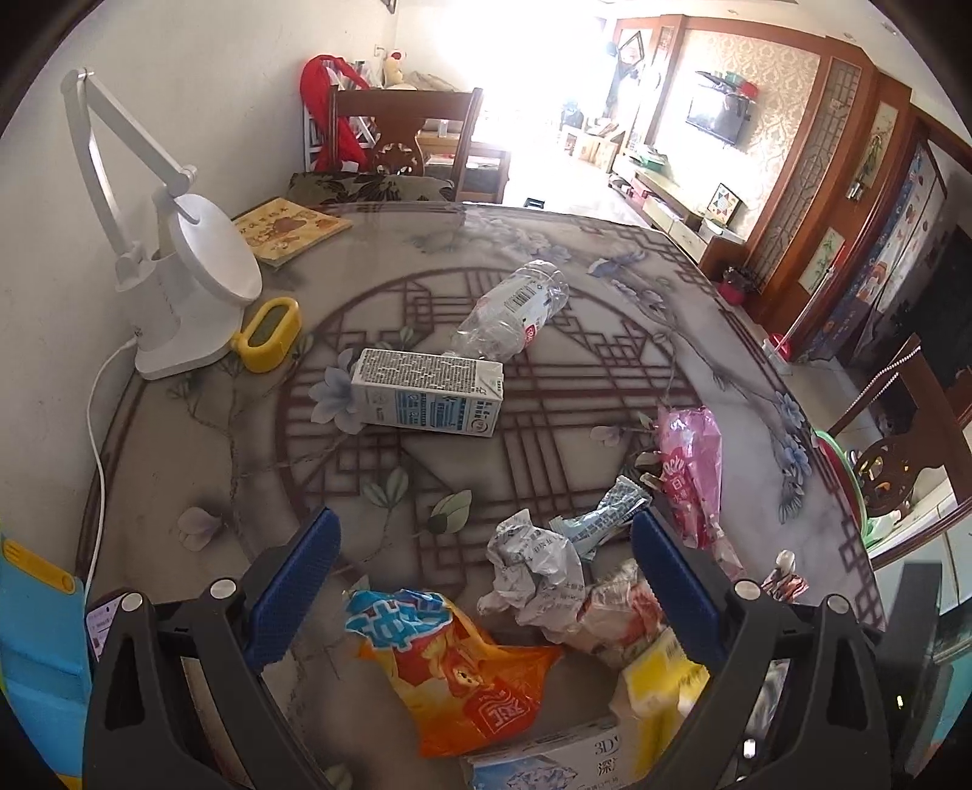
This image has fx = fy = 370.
> Looking at a transparency of this image from the side where it reads correctly, is the book to the left or right?
left
> To put the book dead centre, is aiming the camera a bit more to the left the correct fix?
yes
> Was the camera aimed too far right to have the pink wrapper centred?
no
> If the white desk lamp were in the middle of the frame, which direction, right or left, would the camera turn to put the pink wrapper there instead?
right
